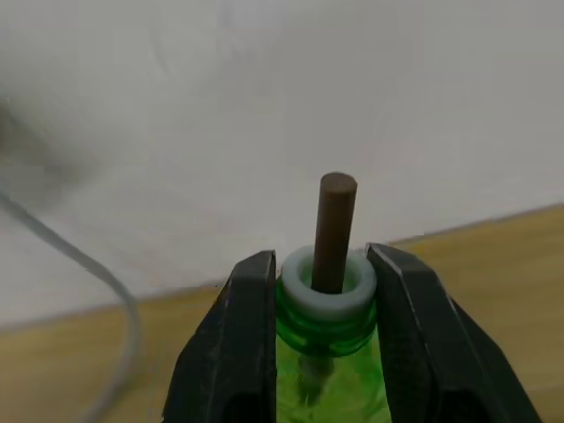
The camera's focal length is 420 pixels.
Prompt: How far is the surface at 136,72 away from the green liquid bottle at pixel 330,391 (m)? A rough figure will do.
Response: 0.15 m

Prompt: Answer this for the image: the surface at 352,366 closer to the camera than the surface at 313,10? Reply YES or NO.
Response: YES

Prompt: How far is the surface at 362,364 located from the surface at 203,25 (m)? A rough figure will do.
Response: 0.14 m

Prompt: Tell me the depth offset from the green liquid bottle at pixel 330,391 to the surface at 125,182. Use m. A rough figure will do.
Response: 0.14 m

Prompt: i need the depth for the surface at 362,364
Use m. A rough figure will do.
Response: 0.09 m

Prompt: how far away is the surface at 313,10 from the surface at 499,234
Use m. A rough figure will do.
Response: 0.19 m

Prompt: how far between the surface at 125,182 and the surface at 352,366
Use m. A rough figure will do.
Response: 0.18 m

